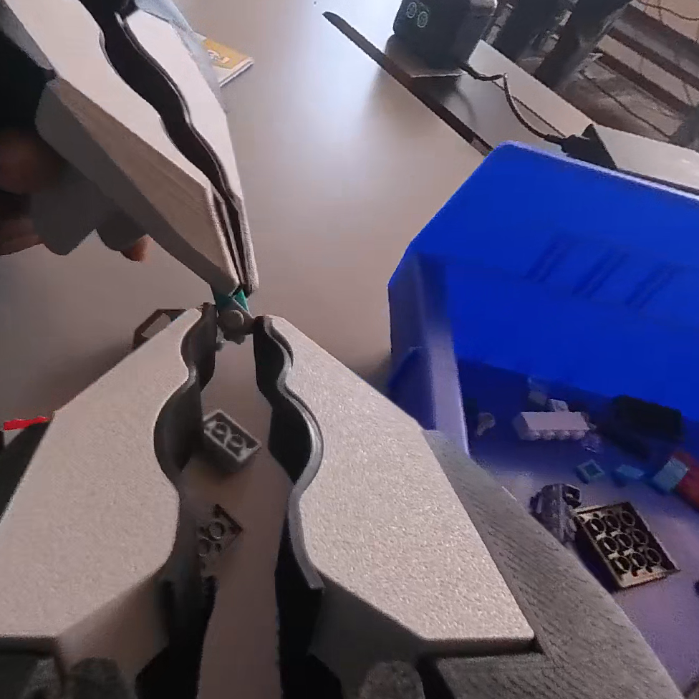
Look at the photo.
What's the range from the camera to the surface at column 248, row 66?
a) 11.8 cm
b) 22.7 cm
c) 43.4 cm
c

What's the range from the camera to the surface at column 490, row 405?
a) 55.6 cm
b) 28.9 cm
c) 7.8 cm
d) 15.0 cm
b

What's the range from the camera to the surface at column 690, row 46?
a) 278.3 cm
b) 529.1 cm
a

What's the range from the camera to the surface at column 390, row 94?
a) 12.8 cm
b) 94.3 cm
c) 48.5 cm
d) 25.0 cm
c

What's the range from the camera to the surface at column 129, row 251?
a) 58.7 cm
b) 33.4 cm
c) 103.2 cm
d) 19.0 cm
d

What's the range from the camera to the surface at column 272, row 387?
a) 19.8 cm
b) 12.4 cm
b

